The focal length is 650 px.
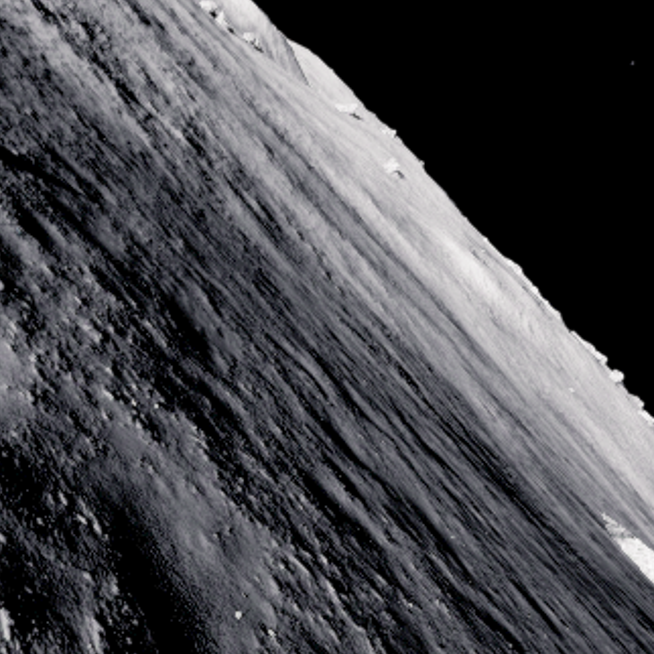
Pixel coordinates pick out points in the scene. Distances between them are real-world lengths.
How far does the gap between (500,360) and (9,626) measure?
6267cm

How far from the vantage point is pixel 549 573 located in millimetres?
12923

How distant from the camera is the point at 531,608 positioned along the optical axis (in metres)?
9.47

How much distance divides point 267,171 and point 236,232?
18.1 meters

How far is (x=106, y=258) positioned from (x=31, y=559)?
448 centimetres

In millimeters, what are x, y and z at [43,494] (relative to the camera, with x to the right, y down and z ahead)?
(-1337, 760, 3277)

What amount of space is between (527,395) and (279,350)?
5293cm

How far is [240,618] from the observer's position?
12.3ft

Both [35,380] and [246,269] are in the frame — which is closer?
[35,380]

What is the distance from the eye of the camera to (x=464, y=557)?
877 cm

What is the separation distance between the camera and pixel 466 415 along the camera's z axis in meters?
26.4

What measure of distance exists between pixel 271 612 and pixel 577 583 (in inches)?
501

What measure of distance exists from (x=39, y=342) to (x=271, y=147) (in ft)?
139

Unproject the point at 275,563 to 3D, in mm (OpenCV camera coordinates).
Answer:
(-331, 1504, 4564)

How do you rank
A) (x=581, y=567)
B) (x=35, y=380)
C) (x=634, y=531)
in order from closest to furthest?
(x=35, y=380) < (x=581, y=567) < (x=634, y=531)

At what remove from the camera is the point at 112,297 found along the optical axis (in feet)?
20.1

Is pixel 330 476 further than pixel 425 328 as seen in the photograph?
No

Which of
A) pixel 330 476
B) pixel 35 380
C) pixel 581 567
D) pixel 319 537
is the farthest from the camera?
pixel 581 567

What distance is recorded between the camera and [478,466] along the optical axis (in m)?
17.8

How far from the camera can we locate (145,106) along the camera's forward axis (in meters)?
22.4

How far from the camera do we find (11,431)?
3.44 meters

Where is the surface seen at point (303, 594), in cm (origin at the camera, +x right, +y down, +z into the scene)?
(-14, 169, 455)

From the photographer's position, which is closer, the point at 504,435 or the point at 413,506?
the point at 413,506
